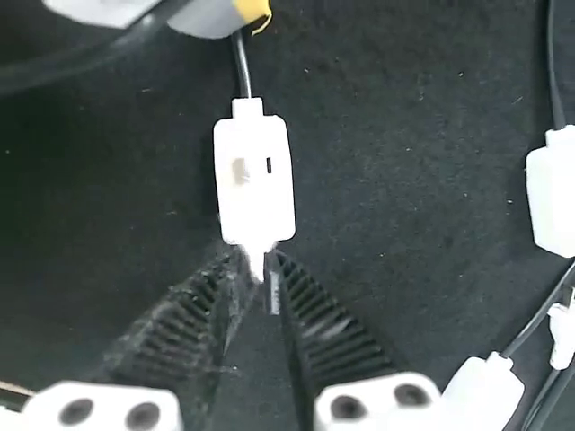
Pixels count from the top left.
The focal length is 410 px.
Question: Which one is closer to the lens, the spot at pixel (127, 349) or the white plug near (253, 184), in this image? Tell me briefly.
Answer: I'd say the spot at pixel (127, 349).

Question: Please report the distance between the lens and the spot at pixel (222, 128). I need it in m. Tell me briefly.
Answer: The camera is 0.152 m from the spot at pixel (222, 128).

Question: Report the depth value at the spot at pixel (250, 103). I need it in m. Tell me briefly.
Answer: The spot at pixel (250, 103) sits about 0.154 m away.

